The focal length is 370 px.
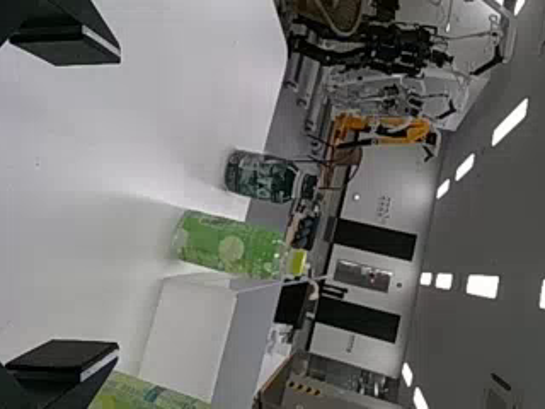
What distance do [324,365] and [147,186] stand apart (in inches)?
374.37

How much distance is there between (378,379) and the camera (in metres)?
8.60

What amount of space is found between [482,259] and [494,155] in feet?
5.55

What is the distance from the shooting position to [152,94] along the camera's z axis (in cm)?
33.7

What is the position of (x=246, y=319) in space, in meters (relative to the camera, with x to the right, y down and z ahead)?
(-0.045, 0.202, 0.651)

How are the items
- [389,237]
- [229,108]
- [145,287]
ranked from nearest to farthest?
[145,287] < [229,108] < [389,237]

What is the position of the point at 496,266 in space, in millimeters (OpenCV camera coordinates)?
(2878, 801, 4511)

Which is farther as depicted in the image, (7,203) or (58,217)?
(58,217)

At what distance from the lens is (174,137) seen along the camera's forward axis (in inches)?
15.36

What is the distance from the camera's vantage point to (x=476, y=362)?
4.43 m

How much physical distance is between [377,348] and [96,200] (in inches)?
369.70

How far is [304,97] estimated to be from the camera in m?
3.92

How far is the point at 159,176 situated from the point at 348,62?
3.06 meters

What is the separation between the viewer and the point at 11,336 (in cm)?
25.4

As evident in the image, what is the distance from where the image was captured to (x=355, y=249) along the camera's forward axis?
8713 mm

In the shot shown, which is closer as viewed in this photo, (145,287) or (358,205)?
(145,287)

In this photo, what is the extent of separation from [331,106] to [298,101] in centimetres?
176.3

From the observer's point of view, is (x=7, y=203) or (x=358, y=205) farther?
(x=358, y=205)

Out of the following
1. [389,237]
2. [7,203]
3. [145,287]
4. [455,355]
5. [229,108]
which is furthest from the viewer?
[389,237]

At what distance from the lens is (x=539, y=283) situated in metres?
3.39

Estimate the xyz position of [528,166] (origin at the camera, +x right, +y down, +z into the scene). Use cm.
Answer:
(310.9, -46.6, 421.8)

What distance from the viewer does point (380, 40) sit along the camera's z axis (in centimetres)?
289.7

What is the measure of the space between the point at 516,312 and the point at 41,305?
14.795 feet
